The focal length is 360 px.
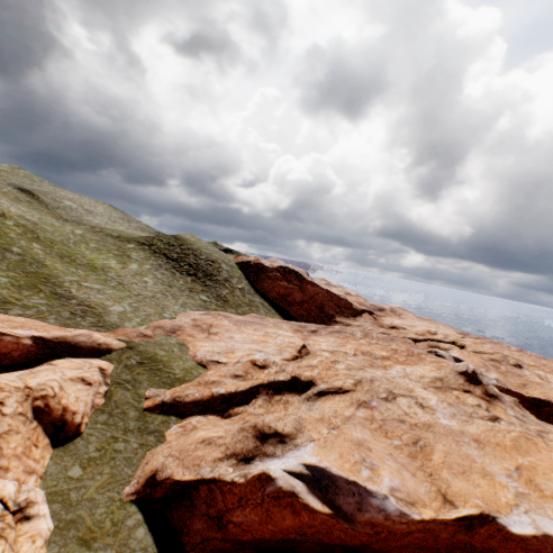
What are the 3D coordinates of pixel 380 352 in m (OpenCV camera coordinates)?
(13.24, 9.79, 44.99)

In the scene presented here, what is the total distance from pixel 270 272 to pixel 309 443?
46.1m

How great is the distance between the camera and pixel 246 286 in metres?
59.8

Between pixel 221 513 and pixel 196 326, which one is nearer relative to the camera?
pixel 221 513

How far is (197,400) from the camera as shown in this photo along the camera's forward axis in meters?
25.5

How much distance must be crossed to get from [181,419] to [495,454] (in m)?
21.2

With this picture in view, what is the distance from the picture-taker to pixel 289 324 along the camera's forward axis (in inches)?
1910

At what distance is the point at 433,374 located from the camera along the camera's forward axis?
1560 inches

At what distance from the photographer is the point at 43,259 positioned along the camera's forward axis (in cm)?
3831

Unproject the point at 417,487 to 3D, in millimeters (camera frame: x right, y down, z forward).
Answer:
(7892, 11826, 19157)

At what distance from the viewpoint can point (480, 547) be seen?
17646 millimetres

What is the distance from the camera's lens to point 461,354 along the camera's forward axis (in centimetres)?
4854

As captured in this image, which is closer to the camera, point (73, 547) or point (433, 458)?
point (73, 547)

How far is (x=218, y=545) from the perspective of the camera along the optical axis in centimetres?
1656

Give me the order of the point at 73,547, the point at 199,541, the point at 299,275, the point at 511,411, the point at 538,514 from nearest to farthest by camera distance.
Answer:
the point at 73,547, the point at 199,541, the point at 538,514, the point at 511,411, the point at 299,275

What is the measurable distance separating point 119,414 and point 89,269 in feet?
76.4

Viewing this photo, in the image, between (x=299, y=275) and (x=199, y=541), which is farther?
(x=299, y=275)

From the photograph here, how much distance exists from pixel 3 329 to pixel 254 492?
63.2 feet

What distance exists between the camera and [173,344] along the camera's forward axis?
3294cm

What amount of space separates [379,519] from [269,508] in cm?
546

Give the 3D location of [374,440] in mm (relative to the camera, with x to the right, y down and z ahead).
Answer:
(6333, 10578, 22316)

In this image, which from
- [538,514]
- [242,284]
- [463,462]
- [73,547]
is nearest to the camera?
[73,547]

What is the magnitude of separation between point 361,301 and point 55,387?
202ft
